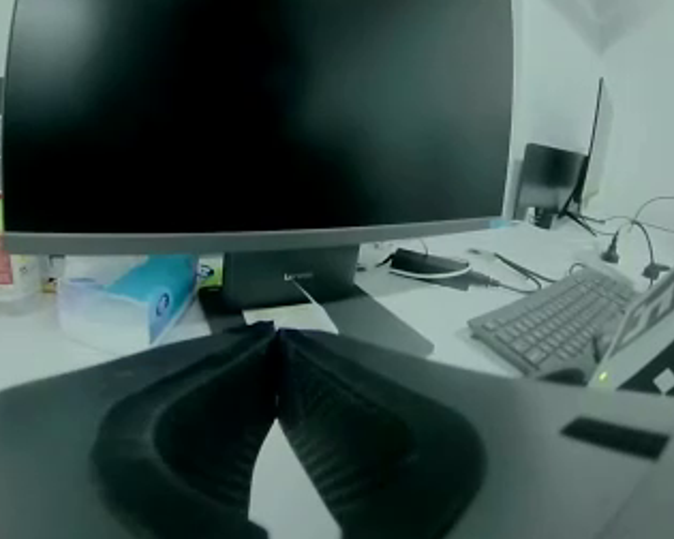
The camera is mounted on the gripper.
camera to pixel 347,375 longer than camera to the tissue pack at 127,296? No
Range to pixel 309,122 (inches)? 9.2 inches
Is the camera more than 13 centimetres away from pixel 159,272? Yes
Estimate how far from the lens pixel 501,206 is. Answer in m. 0.422 metres
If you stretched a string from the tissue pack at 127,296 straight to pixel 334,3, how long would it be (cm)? 30.2 centimetres
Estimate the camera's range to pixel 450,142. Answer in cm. 32.9 centimetres
